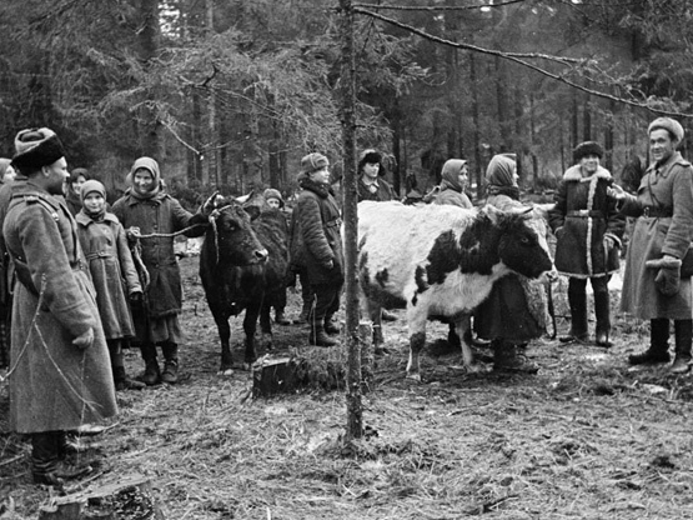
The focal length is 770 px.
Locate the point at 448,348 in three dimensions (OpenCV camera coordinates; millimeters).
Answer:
(1221, 1053, 9162)

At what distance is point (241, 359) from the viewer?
9.00 m

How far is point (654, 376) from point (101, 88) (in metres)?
11.5

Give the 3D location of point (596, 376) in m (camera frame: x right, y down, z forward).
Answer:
(2.52, 1.18, 7.77)

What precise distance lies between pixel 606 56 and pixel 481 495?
11.9 meters

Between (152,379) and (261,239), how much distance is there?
7.14 ft

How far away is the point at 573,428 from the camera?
20.2ft

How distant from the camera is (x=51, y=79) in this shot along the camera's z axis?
1497 centimetres

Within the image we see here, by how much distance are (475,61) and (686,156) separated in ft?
31.7

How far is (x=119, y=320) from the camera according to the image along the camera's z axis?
7436 millimetres

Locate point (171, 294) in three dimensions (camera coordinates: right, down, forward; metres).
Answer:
(-1.85, 0.36, 8.02)

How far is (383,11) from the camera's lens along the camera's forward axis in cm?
1621

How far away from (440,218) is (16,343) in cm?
449

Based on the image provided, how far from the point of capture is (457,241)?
7.79 meters

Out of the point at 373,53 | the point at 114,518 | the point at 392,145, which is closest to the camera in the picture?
the point at 114,518

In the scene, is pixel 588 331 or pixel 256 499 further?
pixel 588 331

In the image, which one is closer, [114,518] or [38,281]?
[114,518]

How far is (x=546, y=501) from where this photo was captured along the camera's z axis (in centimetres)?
474

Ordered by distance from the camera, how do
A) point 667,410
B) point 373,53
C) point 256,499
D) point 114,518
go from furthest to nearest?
point 373,53, point 667,410, point 256,499, point 114,518

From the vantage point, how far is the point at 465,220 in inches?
308

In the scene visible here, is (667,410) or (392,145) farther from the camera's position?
(392,145)

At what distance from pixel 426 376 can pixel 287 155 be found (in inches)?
401

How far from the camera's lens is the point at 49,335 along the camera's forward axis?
16.6 ft
